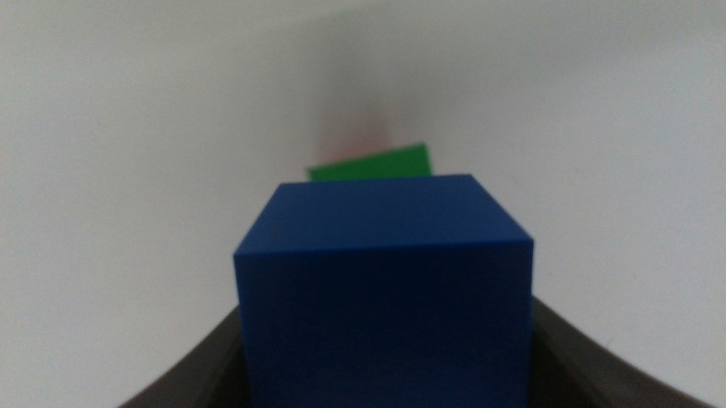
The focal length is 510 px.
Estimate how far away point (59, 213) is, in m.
0.292
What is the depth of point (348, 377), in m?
0.102
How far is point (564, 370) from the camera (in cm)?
8.0
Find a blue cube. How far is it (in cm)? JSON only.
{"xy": [383, 262], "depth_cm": 9.8}
